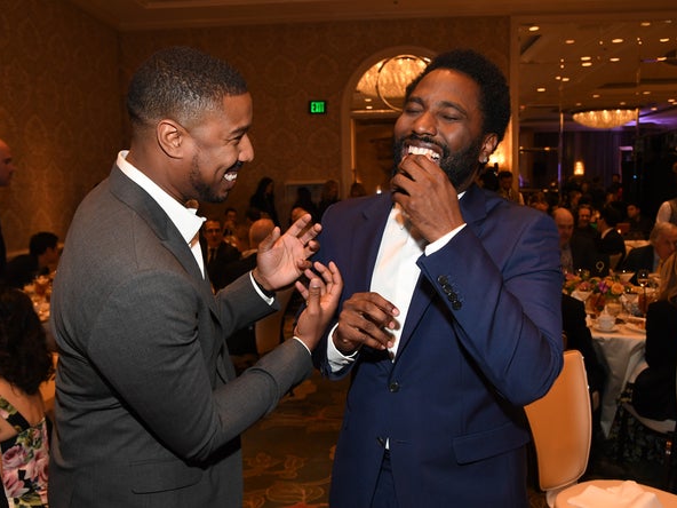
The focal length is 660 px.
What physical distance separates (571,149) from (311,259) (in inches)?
406

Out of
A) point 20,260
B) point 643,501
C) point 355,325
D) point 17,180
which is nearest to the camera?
point 355,325

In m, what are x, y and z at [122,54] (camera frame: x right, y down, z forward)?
(-3.37, -3.12, 10.29)

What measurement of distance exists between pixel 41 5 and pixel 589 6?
725 cm

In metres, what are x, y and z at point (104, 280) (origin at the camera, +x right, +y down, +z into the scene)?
(-0.39, 0.04, 1.10)

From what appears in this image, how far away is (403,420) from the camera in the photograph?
4.60 ft

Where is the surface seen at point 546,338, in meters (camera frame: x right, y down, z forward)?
(0.41, 0.16, 1.29)

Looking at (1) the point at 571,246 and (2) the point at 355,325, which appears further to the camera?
(1) the point at 571,246

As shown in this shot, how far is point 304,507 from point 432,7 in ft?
25.7

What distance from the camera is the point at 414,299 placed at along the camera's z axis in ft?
4.63

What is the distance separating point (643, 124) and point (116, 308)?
11.2 metres

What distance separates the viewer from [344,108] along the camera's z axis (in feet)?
33.2

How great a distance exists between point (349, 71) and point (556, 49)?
317 cm

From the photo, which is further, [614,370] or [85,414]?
[614,370]

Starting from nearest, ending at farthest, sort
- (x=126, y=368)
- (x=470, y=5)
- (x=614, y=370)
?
(x=126, y=368) → (x=614, y=370) → (x=470, y=5)

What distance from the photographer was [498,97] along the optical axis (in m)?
1.52

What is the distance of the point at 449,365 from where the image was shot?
1387mm

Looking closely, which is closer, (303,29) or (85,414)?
(85,414)

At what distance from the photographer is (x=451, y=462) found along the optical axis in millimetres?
1388

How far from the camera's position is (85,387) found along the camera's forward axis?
4.03ft

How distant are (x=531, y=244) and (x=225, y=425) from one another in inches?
28.4

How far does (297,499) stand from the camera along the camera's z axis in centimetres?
350

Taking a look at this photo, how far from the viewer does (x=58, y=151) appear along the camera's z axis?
331 inches
